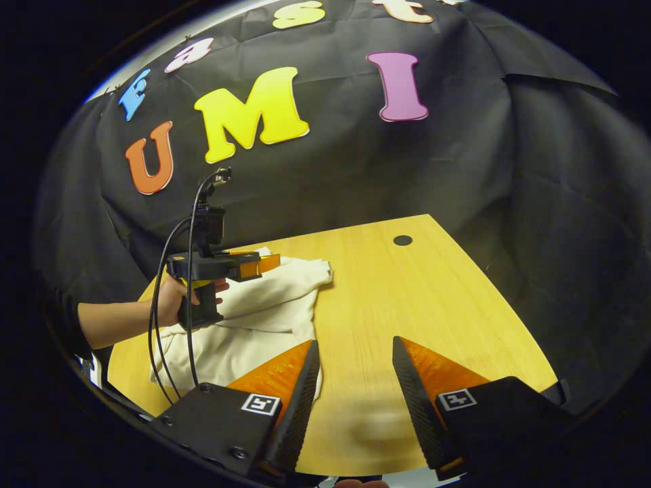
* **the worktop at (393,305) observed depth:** 39 cm
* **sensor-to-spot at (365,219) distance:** 73 cm
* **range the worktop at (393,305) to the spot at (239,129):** 70 cm
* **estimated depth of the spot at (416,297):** 39 cm
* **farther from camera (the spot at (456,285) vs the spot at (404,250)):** the spot at (404,250)
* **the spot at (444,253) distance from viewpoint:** 49 cm
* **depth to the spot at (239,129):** 55 cm
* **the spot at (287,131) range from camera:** 56 cm
